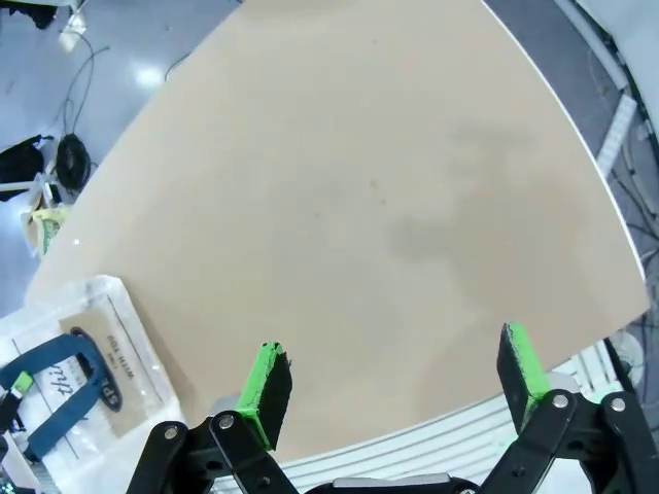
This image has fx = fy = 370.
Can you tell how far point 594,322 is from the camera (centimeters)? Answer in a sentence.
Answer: That's 34.9 cm.
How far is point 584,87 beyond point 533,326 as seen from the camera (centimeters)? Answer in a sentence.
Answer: It's 67.8 cm farther away.
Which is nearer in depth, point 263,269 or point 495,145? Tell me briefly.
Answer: Closer: point 495,145
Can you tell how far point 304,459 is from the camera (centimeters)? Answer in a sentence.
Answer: I'd estimate 46.8 cm.
